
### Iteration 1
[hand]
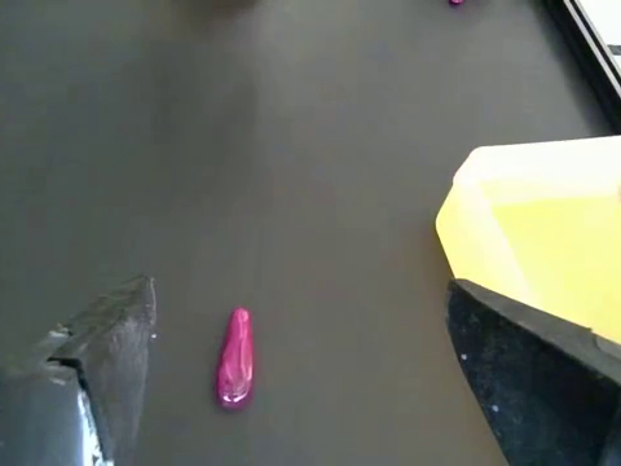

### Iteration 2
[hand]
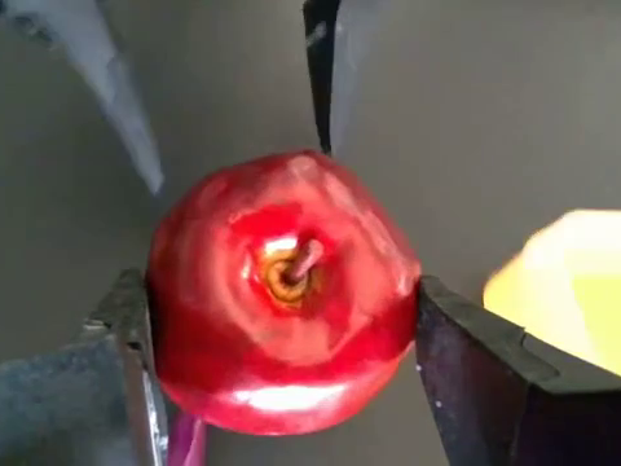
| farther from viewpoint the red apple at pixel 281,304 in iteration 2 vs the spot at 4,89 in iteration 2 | spot at 4,89 in iteration 2 |

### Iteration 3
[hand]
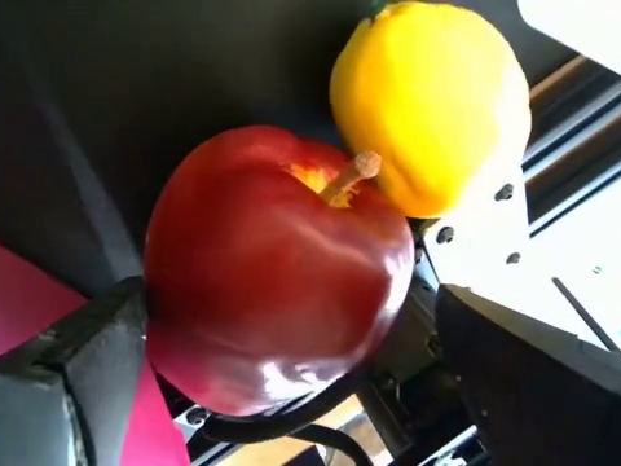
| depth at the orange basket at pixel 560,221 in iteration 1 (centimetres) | 33.6 |

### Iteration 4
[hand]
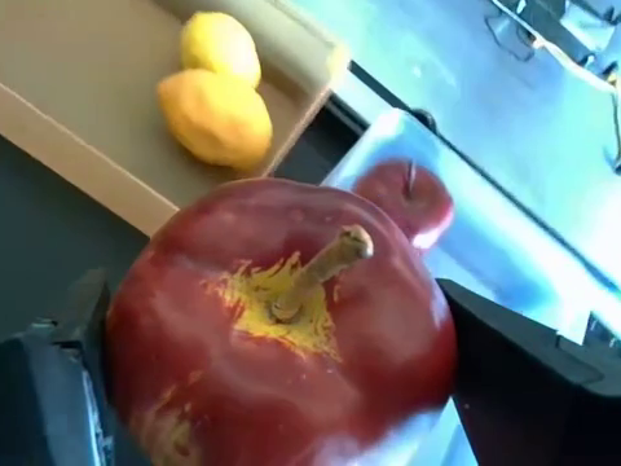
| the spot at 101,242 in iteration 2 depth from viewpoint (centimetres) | 19.8 |
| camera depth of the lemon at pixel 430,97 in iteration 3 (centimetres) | 10.9 |

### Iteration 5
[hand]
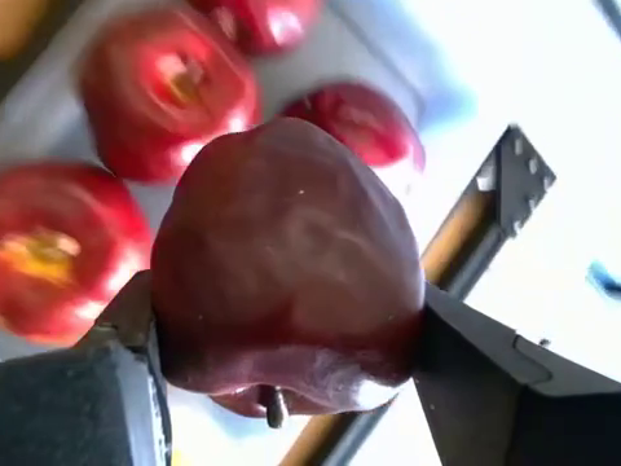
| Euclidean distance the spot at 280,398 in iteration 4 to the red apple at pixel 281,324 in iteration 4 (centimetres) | 1.4 |
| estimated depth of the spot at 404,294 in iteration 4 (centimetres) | 8.1 |
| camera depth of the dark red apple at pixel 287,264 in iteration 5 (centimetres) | 7.6 |
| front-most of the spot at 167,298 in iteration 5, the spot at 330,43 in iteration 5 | spot at 167,298 in iteration 5 |
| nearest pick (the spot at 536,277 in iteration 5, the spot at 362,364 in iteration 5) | spot at 362,364 in iteration 5 |
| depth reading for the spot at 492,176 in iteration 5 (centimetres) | 30.2 |
